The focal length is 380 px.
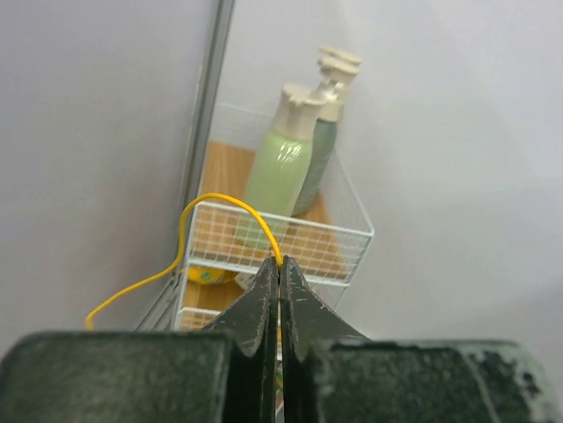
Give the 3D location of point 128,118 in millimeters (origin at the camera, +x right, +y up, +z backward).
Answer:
(-210, 128, -516)

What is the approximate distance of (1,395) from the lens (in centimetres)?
3.1

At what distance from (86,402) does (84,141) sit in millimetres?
474

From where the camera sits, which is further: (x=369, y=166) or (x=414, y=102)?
(x=369, y=166)

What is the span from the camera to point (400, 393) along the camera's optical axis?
30 mm

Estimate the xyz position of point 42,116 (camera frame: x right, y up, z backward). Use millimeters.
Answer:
(-232, 92, -364)

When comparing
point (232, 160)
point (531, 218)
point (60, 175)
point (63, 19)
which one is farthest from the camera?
point (531, 218)

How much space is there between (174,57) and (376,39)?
33.5 centimetres

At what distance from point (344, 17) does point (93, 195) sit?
1.595 ft

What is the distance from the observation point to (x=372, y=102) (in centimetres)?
68.6

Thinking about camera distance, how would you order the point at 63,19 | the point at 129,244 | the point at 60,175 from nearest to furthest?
the point at 63,19
the point at 60,175
the point at 129,244

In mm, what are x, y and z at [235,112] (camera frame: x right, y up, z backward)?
(-80, 173, -660)

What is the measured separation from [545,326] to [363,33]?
74.0 cm

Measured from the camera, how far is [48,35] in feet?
1.113

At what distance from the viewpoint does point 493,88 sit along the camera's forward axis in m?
0.629

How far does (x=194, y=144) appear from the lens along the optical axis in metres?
0.773

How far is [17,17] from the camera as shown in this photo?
305 mm

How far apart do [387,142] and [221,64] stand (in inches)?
13.51

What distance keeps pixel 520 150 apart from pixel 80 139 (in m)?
0.700

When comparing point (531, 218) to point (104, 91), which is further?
point (531, 218)

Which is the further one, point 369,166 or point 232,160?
point 369,166

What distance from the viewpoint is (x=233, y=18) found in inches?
26.24

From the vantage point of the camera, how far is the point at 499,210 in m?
0.722
